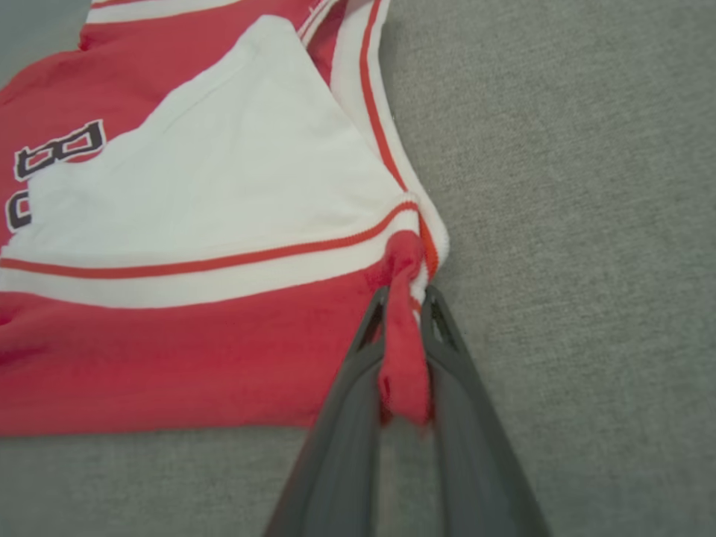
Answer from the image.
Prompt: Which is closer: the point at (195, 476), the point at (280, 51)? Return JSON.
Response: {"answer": "point at (195, 476)"}

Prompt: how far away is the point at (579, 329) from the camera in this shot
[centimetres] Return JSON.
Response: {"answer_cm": 9.2}

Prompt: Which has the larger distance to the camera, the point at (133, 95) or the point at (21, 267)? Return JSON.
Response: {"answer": "point at (133, 95)"}

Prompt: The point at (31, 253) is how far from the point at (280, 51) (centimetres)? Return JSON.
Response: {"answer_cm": 12.6}

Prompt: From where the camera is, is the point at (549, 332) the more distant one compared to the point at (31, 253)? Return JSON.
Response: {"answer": false}

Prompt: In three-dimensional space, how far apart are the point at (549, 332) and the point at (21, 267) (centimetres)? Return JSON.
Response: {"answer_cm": 18.9}

